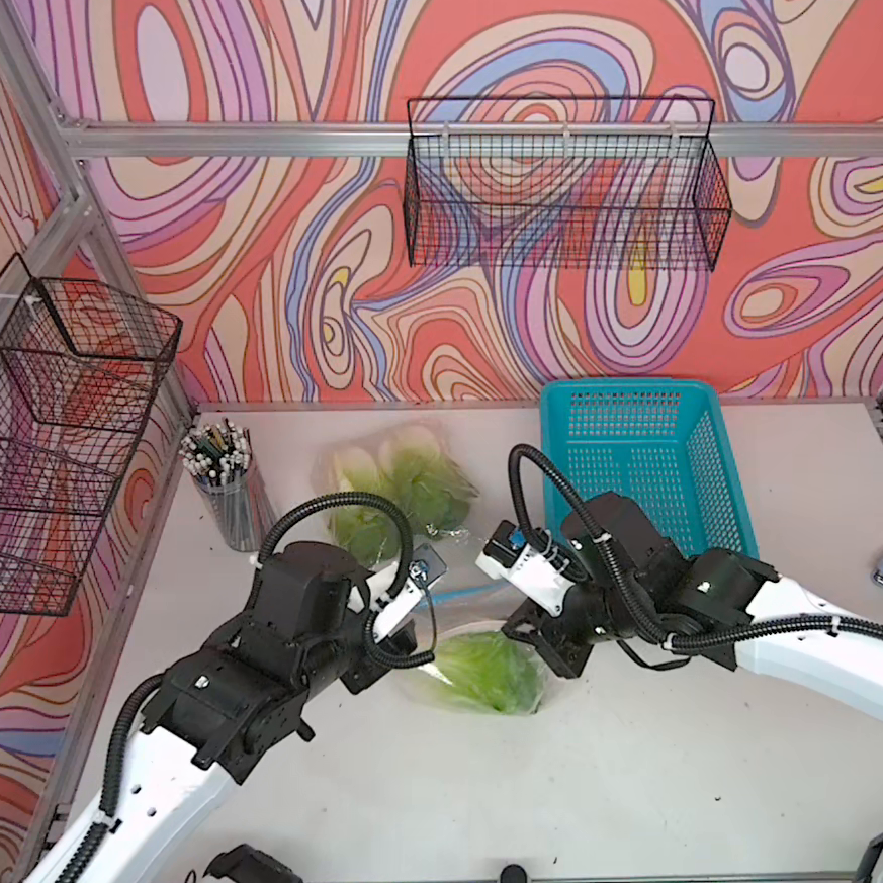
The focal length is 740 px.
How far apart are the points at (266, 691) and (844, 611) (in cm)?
40.4
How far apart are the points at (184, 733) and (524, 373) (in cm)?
85.0
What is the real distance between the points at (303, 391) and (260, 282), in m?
0.213
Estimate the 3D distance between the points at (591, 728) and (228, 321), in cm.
79.3
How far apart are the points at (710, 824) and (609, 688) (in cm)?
18.5
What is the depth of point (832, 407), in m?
1.254
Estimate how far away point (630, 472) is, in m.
1.138
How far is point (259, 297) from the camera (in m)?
1.107
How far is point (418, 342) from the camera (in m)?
1.177
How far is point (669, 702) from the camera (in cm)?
90.9
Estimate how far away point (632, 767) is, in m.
0.869
